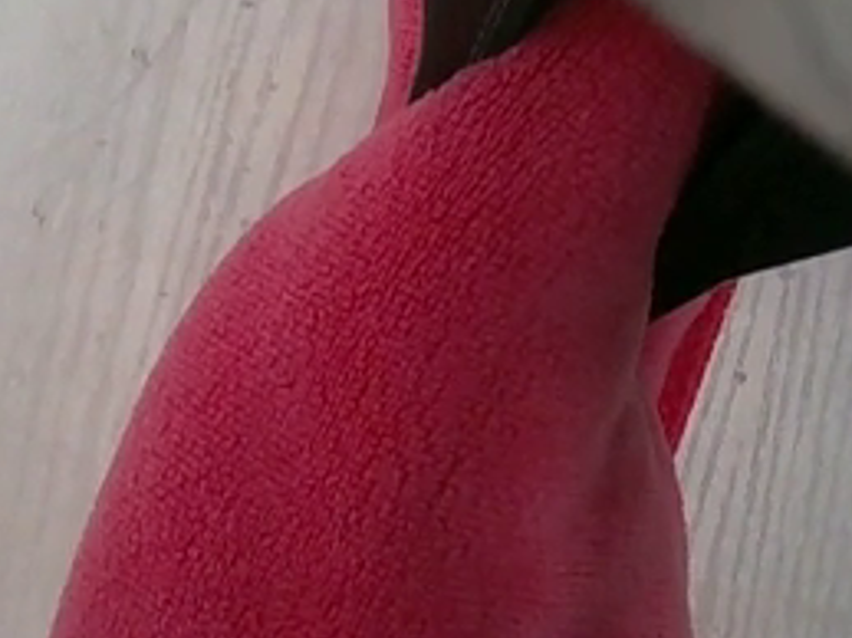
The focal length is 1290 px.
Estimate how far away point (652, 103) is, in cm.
12.8
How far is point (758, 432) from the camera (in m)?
0.20
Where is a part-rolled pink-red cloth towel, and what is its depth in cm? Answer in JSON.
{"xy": [373, 596], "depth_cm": 13.2}
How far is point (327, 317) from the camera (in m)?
0.13
